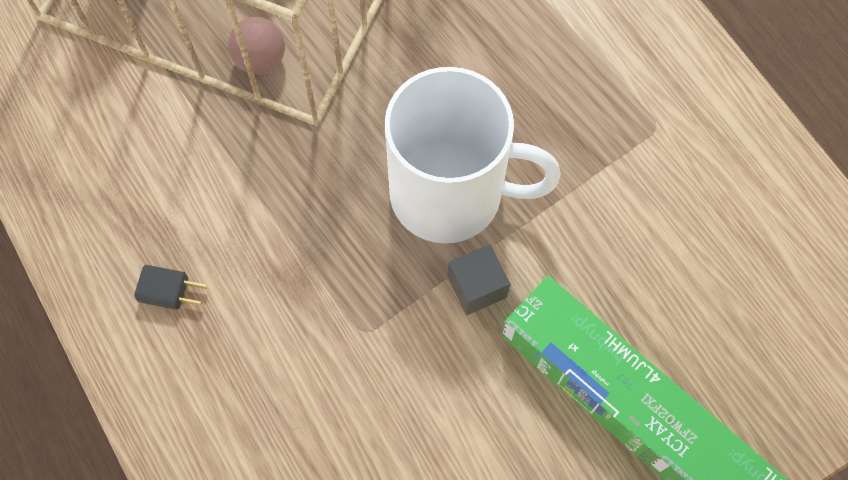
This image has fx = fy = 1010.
i need the depth for pixel column 271, row 147
Answer in meters. Roughly is fine. 0.76
What's the camera's distance to the mug seen at column 454, row 143 in meters? Roughly is fine. 0.75
How far from the camera would you say the ball seen at column 258, row 45 is in meters? Roughly is fine. 0.74
Work out how far the cube seen at column 478, row 279 is from the camera's viewpoint. Answer in meters. Roughly is fine. 0.69
How much distance lies between the ball seen at column 258, row 45 and the plug seen at column 164, row 287, point to point in meters? Roughly is fine. 0.19
Under 0.5 metres from the camera, the plug seen at column 164, row 287? True or false? False
Of pixel column 465, row 56 and pixel column 455, row 71, which is a longer way from the camera? pixel column 465, row 56
